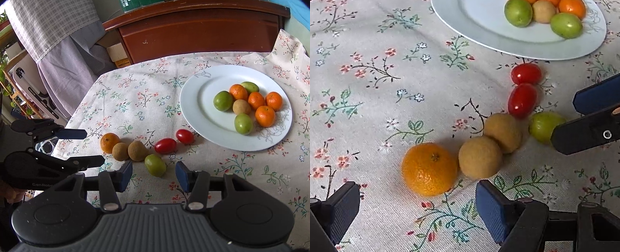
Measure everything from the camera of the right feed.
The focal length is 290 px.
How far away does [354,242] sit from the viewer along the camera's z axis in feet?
0.534

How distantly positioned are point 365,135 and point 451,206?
8.4cm

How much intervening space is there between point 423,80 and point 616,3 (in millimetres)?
312

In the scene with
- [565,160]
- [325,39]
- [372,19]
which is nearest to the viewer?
[565,160]

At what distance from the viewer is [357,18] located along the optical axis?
0.980 ft

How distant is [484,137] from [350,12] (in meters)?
0.232

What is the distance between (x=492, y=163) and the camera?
0.182m

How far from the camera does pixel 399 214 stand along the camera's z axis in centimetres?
17.7

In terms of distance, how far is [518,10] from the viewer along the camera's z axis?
277 millimetres

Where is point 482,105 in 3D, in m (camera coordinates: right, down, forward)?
(0.014, -0.016, 0.234)

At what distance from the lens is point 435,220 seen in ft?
0.576

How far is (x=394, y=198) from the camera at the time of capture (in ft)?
0.602

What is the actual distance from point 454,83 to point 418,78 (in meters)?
0.031

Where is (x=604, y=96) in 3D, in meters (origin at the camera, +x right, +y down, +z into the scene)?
(0.099, -0.020, 0.191)

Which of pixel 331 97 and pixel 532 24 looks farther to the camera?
pixel 532 24

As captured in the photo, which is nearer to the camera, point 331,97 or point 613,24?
point 331,97

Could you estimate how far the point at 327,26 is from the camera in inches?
11.48

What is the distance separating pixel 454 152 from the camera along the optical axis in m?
0.208

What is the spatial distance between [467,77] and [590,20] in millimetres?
175

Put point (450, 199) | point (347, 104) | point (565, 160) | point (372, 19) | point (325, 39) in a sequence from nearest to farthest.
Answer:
1. point (450, 199)
2. point (565, 160)
3. point (347, 104)
4. point (325, 39)
5. point (372, 19)

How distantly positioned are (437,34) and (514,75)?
9.6 centimetres

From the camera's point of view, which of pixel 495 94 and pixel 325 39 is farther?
pixel 325 39

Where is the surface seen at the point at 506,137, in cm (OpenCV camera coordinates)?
(2.8, 0.8, 19.3)
